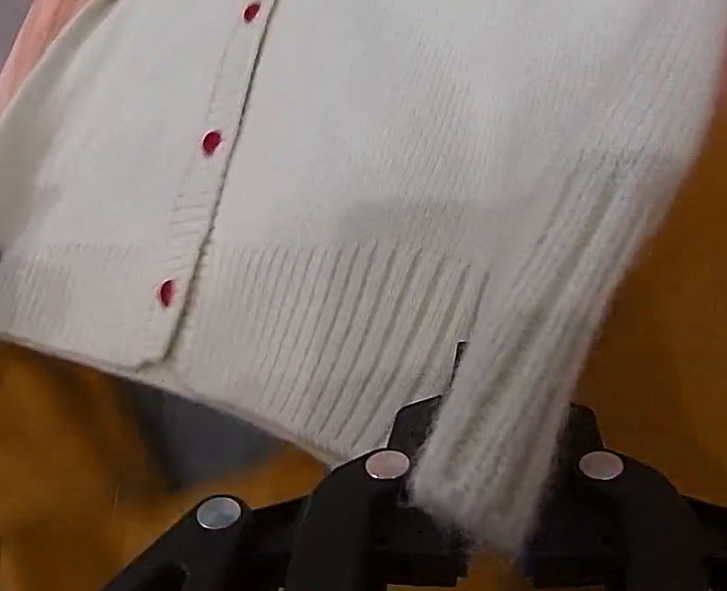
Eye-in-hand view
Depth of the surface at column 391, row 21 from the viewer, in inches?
The depth is 9.2 in.

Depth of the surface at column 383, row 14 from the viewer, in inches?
The depth is 9.4 in.

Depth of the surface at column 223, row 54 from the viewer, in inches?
The depth is 12.3 in.

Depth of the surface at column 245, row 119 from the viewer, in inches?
The depth is 11.2 in.

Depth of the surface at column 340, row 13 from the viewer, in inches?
The depth is 10.1 in.

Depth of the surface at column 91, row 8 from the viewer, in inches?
The depth is 17.4 in.

